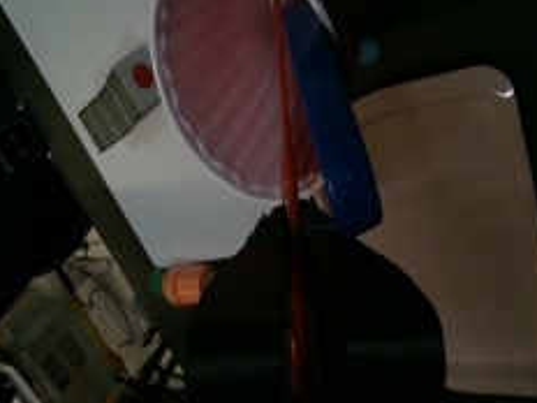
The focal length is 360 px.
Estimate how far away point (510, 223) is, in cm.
24.9
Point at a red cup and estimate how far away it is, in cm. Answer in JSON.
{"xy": [218, 70], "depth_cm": 21.5}
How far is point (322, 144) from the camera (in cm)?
10.8
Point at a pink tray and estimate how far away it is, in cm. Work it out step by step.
Position in the image: (475, 232)
Opposite edges: (419, 80), (484, 393)
Size in pixels = √((484 - 419)² + (393 - 80)²) = 320 px
Real size ≈ 23.0 cm
Depth = focal length · real size / size in pixels = 360 · 23.0 / 320 = 25.9 cm
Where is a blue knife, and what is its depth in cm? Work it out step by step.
Position in the image: (327, 116)
Opposite edges: (299, 6), (363, 231)
Size in pixels = √((363 - 299)² + (231 - 6)²) = 234 px
Real size ≈ 7.6 cm
Depth = focal length · real size / size in pixels = 360 · 7.6 / 234 = 11.7 cm
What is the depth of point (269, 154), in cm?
21.1
